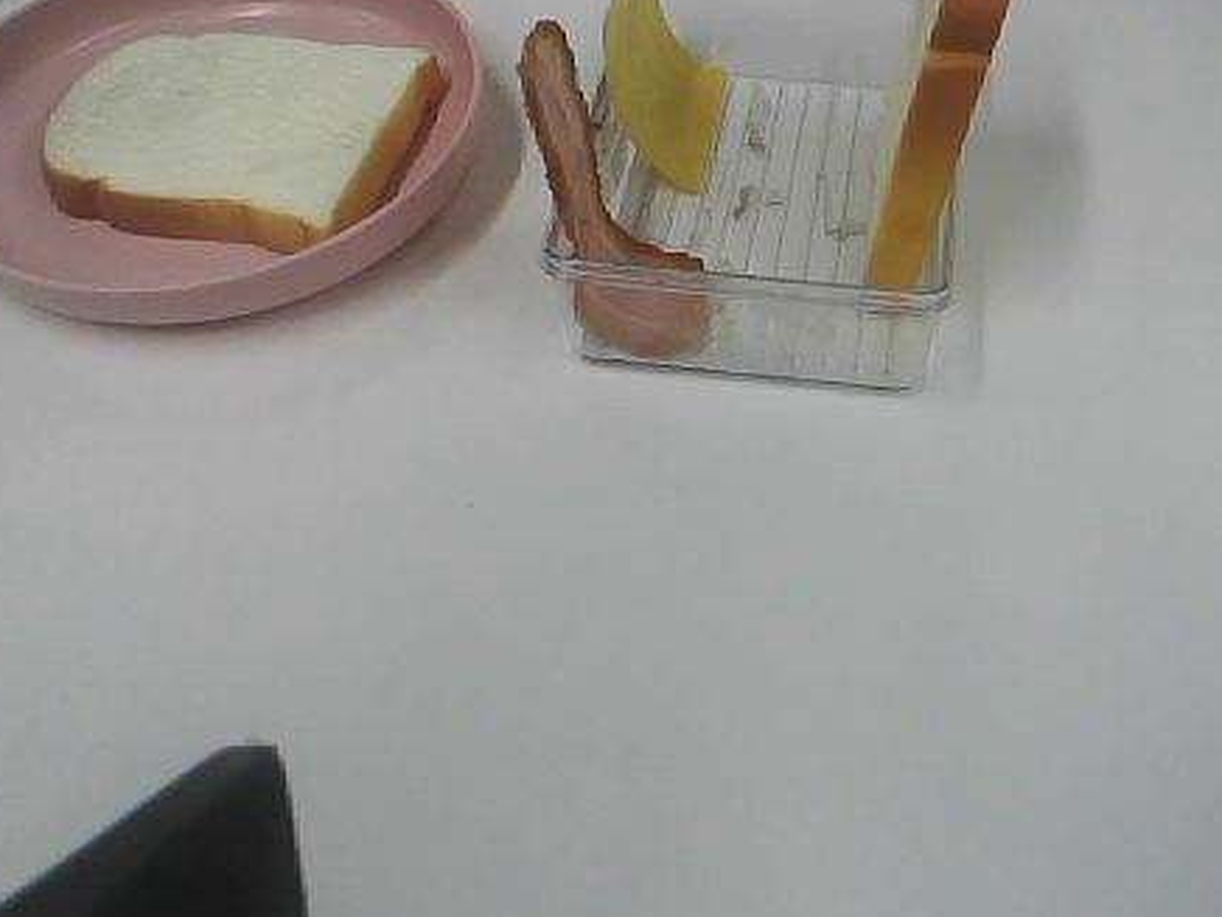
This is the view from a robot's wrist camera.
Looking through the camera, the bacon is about 465 millimetres away.
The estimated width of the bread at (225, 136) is 130 millimetres.
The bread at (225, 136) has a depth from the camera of 514 millimetres.
